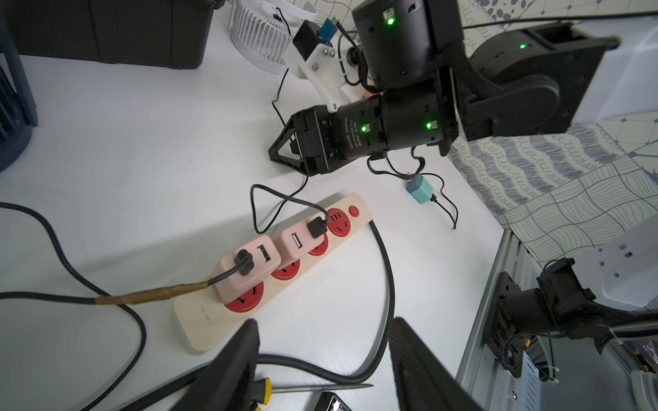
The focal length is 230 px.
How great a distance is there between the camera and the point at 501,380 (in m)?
0.329

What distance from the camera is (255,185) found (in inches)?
10.90

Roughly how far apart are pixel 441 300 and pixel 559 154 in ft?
1.450

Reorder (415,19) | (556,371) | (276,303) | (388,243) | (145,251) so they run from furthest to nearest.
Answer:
(556,371) → (388,243) → (276,303) → (145,251) → (415,19)

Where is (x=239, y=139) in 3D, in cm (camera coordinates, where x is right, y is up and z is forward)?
(-11.2, 7.5, 30.2)

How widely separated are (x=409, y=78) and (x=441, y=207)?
1.192 ft

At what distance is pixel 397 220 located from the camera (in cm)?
39.0

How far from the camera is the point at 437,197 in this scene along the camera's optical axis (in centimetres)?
49.7

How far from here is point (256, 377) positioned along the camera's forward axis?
7.55 inches

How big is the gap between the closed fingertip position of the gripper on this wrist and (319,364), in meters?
0.159

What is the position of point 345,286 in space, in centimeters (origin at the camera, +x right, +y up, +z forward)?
(2.3, -9.6, 27.6)

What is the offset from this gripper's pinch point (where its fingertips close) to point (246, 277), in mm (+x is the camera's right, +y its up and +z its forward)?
(-54, 2, 61)

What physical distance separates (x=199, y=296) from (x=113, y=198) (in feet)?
0.380

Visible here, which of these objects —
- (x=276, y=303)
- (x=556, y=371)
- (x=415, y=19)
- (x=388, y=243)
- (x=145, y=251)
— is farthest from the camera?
(x=556, y=371)

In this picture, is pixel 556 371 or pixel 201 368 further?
pixel 556 371

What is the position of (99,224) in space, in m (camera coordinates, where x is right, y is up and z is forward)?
(-0.184, -0.018, 0.187)

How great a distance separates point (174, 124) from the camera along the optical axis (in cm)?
26.5

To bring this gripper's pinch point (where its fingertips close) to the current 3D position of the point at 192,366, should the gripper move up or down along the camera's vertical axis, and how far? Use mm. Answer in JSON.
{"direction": "down", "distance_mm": 68}

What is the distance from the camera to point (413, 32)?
0.169m

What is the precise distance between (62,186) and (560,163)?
801 mm

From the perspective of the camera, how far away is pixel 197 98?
0.299 metres

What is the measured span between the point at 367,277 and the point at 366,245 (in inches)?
1.68

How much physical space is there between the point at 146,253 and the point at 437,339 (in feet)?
1.142

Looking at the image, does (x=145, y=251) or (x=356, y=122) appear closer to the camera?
(x=145, y=251)

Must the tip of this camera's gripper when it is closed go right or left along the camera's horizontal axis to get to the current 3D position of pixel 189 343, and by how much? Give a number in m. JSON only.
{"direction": "left", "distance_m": 0.097}

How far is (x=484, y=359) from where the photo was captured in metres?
0.333

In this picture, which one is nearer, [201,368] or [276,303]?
[201,368]
